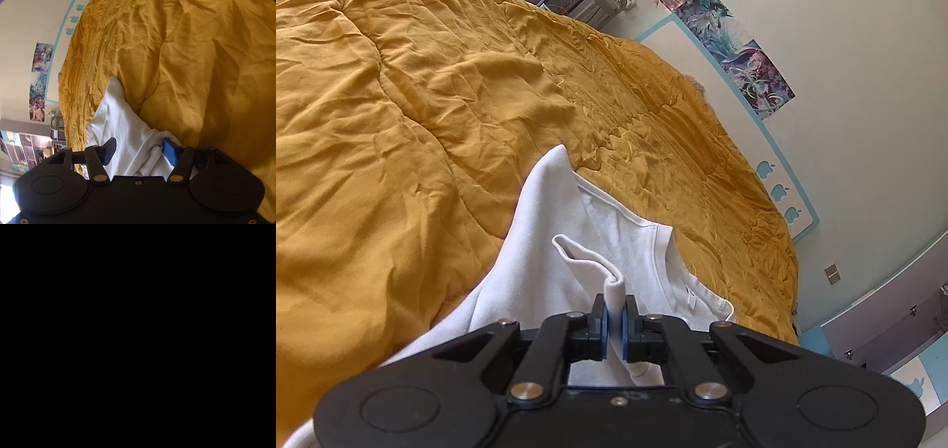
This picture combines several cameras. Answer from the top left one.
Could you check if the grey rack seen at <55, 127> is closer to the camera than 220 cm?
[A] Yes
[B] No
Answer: [A] Yes
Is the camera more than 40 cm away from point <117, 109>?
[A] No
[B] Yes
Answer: [A] No
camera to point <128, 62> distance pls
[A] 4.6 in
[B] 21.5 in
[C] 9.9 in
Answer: [C] 9.9 in
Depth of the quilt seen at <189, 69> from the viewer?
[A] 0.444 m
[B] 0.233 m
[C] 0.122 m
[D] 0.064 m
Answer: [C] 0.122 m
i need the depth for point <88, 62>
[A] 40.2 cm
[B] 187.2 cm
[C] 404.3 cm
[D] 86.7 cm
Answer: [D] 86.7 cm
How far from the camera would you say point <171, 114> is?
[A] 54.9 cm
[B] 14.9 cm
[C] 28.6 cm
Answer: [B] 14.9 cm
